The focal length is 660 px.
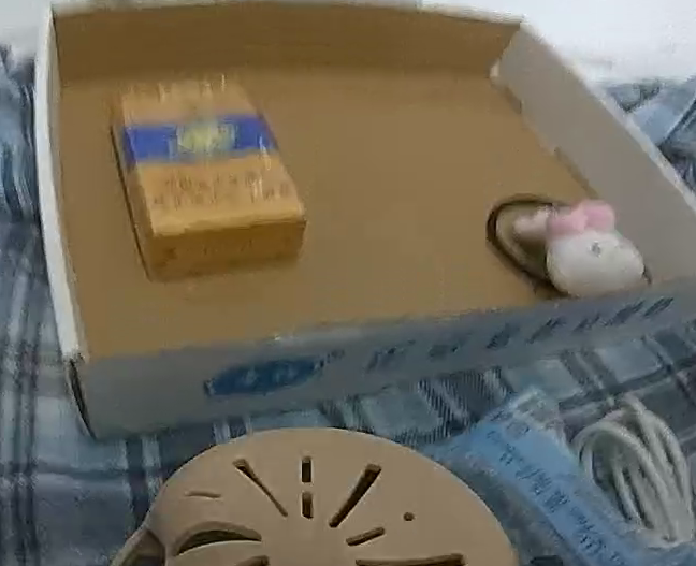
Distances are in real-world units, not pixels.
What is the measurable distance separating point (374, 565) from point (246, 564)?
0.82 inches

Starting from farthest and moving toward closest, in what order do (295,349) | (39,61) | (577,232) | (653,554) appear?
(577,232) → (39,61) → (295,349) → (653,554)

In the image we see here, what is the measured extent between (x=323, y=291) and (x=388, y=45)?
0.521 ft

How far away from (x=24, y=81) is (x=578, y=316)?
0.237 meters

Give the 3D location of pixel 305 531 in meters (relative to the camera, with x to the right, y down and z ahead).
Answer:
(-0.007, 0.040, 0.101)

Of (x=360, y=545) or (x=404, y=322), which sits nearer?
(x=360, y=545)

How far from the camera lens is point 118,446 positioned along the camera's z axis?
16.7 cm

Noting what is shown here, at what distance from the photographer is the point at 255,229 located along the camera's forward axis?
0.207 m

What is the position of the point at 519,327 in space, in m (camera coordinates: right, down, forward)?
(0.051, 0.012, 0.191)

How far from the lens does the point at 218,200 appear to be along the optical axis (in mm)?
206

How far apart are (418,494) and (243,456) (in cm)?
3.1

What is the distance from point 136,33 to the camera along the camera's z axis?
26.2 cm

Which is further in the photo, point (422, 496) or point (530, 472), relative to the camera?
point (530, 472)

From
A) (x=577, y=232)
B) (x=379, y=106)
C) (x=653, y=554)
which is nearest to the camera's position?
(x=653, y=554)

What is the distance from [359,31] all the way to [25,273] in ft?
0.632

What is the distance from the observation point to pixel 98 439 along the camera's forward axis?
166mm

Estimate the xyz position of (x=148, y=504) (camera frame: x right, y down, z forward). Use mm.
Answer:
(-51, 55, 156)

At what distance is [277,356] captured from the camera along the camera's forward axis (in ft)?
0.520

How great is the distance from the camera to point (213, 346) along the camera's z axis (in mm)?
147

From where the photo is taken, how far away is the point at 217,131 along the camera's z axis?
0.231 m

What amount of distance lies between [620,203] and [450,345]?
14.8 cm

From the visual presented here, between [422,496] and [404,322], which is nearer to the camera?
[422,496]

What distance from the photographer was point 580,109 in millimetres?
301
